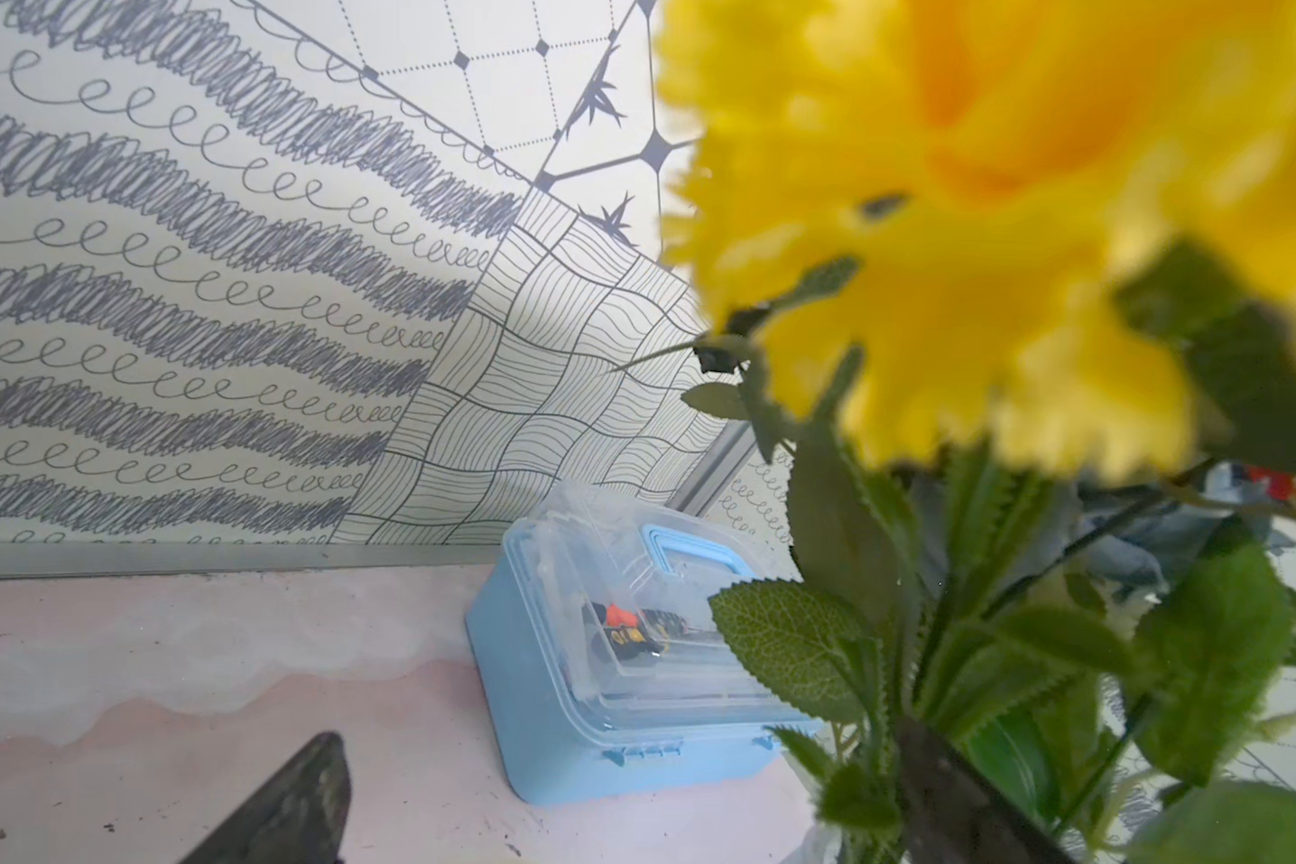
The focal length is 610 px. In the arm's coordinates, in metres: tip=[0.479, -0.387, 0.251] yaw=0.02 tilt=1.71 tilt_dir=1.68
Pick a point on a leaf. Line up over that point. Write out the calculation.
Leaf: at (782, 625)
Where the gripper would land: below the picture
Gap right in the picture ≈ 0.042 m
Gap up in the picture ≈ 0.057 m
Picture right, in the arm's axes = (cos(yaw), sin(yaw)) = (cos(0.02), sin(0.02)) = (1.000, 0.020)
Picture up, in the arm's axes = (-sin(yaw), cos(yaw)) = (-0.020, 1.000)
Move = gap right × picture right + gap up × picture up = 0.042 × (1.000, 0.020) + 0.057 × (-0.020, 1.000) = (0.041, 0.058) m
Goal = tip + move = (0.479, -0.387) + (0.041, 0.058) = (0.520, -0.329) m
Length of the move = √(0.041² + 0.058²) = 0.071 m
Lined up already (within 0.02 m)? 0.071 ≥ 0.02, so no
